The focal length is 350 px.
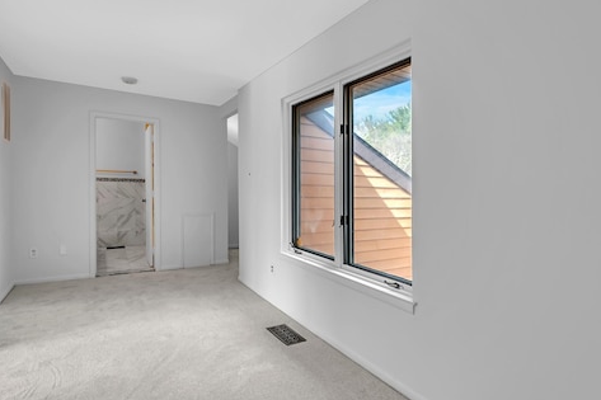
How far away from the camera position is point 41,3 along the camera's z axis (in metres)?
2.29

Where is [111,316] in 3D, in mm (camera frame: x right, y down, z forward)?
(-1706, 1047, 3096)

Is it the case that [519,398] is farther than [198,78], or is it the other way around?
[198,78]

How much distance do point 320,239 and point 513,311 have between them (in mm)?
1657

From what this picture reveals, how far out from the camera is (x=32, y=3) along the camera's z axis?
229cm

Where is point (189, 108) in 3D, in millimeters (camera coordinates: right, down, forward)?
(-1617, -1334, 5031)

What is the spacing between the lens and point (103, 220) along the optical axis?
6.87m

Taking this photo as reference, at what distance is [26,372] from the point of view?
213 cm

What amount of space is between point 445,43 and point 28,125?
14.9 feet

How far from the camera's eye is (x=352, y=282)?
2432 millimetres

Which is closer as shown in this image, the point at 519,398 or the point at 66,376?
the point at 519,398

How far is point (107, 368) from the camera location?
87.2 inches

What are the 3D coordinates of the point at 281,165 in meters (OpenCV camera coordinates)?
(-0.19, -0.33, 3.30)

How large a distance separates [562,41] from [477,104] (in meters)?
0.38

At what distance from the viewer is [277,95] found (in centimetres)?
335

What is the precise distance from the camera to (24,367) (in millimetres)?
2191

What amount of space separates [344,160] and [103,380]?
2.14 metres

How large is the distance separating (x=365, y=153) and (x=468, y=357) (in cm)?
142

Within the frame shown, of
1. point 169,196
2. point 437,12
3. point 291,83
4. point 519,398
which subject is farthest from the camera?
point 169,196

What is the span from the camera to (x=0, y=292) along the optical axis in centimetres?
337

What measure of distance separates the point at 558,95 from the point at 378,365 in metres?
1.73

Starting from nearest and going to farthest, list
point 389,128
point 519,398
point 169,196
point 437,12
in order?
point 519,398 → point 437,12 → point 389,128 → point 169,196

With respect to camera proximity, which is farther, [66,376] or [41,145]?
[41,145]
